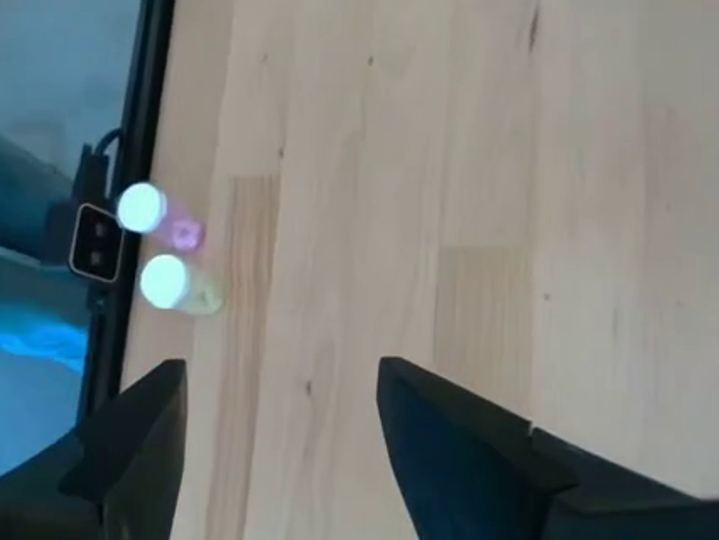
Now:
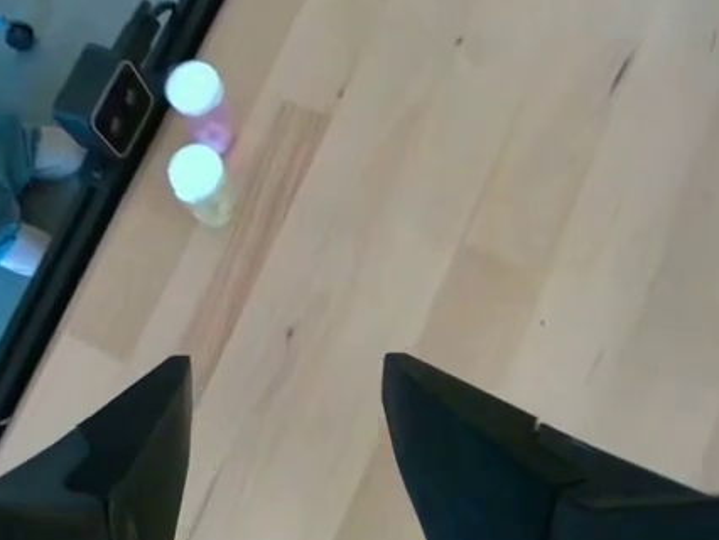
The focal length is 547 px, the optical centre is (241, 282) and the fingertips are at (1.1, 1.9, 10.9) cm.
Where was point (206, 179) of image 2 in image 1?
[174, 283]
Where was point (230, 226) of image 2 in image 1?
[224, 307]
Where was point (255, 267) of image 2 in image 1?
[258, 338]
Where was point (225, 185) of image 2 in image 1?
[200, 277]
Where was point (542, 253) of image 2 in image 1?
[522, 229]
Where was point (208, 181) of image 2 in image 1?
[176, 284]
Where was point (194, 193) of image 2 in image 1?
[170, 298]
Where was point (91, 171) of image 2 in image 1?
[96, 301]
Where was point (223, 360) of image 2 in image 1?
[258, 433]
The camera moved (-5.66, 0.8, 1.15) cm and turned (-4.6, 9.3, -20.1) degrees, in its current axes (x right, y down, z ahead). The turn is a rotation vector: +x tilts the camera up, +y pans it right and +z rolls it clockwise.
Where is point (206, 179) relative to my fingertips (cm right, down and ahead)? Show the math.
In image 1: (174, 283)
Lens distortion: small
Without the rotation = (174, 283) rotated by (4.6, -9.3, 20.1) degrees = (94, 199)
Shift in x = 94 - 206 = -112 px
Pixels from centre = 94 - 241 = -147 px
Depth = (focal length × move right - pixels from centre × move ahead) / shift = (547 × (-5.66) - (-147) × 1.15) / (-112) = (-3096.02 - (-169.05)) / (-112) = -2926.97 / (-112) = 26.1 cm
Right of the camera = (x - centre x) × depth / focal length = (206 - 241) × 26.1 / 547 = -1.7 cm
Down from the camera = (y - centre y) × depth / focal length = (179 - 282) × 26.1 / 547 = -4.9 cm
From the fingertips = (right, down, depth) - fingertips = (-1.7, -4.9, 26.1) - (1.1, 1.9, 10.9) = (-2.8, -6.8, 15.2) cm
If I closed now, would that point be between the fingertips? no
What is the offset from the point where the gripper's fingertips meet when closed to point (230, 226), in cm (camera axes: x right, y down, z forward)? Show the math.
In image 1: (224, 307)
Lens distortion: small
Without the rotation = (224, 307) rotated by (4.6, -9.3, 20.1) degrees = (136, 241)
Shift in x = 136 - 230 = -94 px
Pixels from centre = 136 - 241 = -105 px
Depth = (focal length × move right - pixels from centre × move ahead) / shift = (547 × (-5.66) - (-105) × 1.15) / (-94) = (-3096.02 - (-120.75)) / (-94) = -2975.27 / (-94) = 31.7 cm
Right of the camera = (x - centre x) × depth / focal length = (230 - 241) × 31.7 / 547 = -0.6 cm
Down from the camera = (y - centre y) × depth / focal length = (226 - 282) × 31.7 / 547 = -3.2 cm
From the fingertips = (right, down, depth) - fingertips = (-0.6, -3.2, 31.7) - (1.1, 1.9, 10.9) = (-1.7, -5.1, 20.8) cm
If I closed now, would that point be between the fingertips? no
